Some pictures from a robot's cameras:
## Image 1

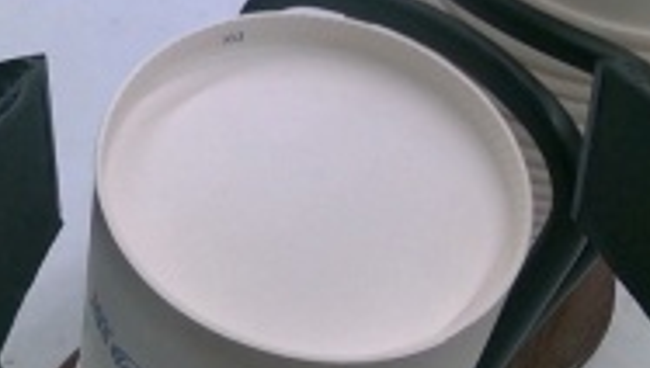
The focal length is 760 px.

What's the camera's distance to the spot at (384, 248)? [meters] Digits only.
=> 0.094
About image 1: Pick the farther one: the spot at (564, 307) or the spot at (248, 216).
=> spot at (564, 307)
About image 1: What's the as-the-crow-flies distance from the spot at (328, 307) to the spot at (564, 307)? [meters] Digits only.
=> 0.167
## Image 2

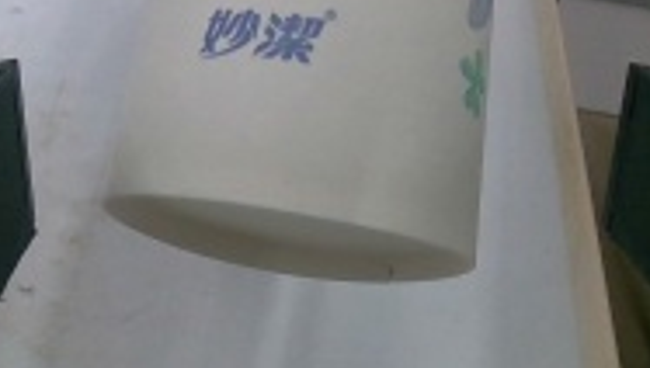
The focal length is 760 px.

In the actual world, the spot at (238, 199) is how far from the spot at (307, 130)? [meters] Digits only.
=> 0.011
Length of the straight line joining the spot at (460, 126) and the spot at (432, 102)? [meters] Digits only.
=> 0.006
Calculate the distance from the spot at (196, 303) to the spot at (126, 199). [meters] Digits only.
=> 0.120
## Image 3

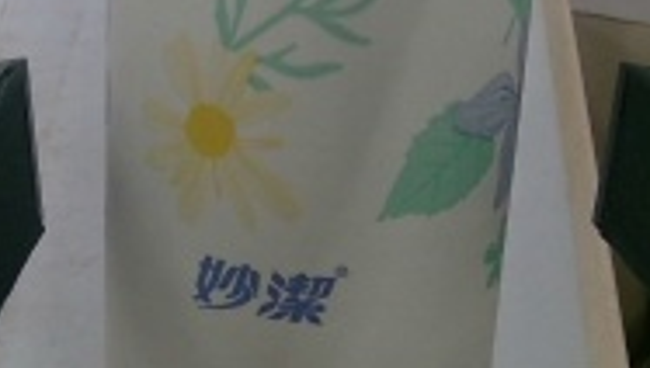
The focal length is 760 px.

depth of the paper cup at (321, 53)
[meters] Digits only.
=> 0.073
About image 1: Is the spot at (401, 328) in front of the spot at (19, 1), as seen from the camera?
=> yes
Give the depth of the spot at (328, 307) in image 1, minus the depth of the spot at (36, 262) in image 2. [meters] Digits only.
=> -0.122
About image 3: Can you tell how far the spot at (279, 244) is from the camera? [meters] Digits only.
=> 0.079
